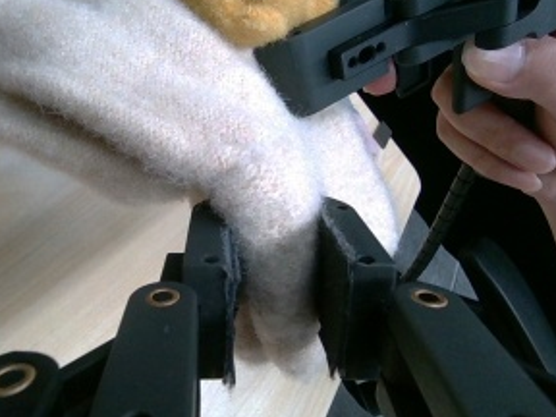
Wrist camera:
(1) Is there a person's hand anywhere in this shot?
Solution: Yes, at the upper right.
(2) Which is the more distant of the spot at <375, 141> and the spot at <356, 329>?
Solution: The spot at <375, 141> is more distant.
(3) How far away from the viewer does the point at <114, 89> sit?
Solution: Somewhere near 7.5 centimeters.
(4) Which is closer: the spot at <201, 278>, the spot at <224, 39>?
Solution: The spot at <201, 278>.
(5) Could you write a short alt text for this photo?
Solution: Black gripper jaws pinch a fuzzy, cream-coloured knitted item above a pale wooden surface, while a hand holds a black device nearby.
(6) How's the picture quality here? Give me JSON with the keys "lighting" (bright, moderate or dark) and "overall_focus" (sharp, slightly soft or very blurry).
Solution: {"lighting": "bright", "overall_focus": "slightly soft"}
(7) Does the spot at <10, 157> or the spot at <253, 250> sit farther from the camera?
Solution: The spot at <10, 157>, by depth.
